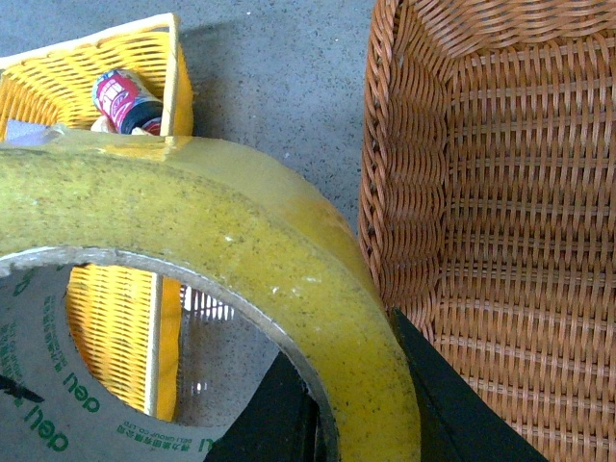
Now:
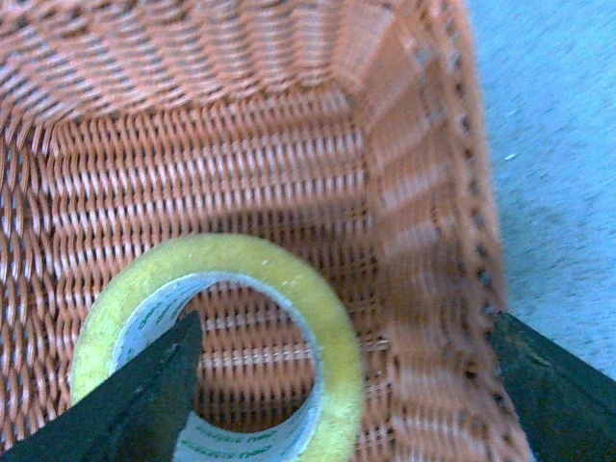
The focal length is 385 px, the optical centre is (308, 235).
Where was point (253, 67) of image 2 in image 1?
out of view
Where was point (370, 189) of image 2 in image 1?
out of view
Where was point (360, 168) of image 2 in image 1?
out of view
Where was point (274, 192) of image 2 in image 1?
out of view
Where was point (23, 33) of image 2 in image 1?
out of view
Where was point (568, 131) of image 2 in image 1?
out of view
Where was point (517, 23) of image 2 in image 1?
out of view
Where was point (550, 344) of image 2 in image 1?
on the gripper
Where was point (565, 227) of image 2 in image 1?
out of view
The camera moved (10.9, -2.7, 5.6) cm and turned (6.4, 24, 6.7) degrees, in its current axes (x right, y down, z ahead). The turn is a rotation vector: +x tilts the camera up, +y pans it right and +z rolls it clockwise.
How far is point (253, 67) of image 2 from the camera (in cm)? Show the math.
In image 1: out of view, so can't triangulate
Estimated depth ≈ 18.5 cm
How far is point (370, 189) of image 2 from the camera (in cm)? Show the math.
In image 1: out of view, so can't triangulate
Estimated depth ≈ 18.7 cm
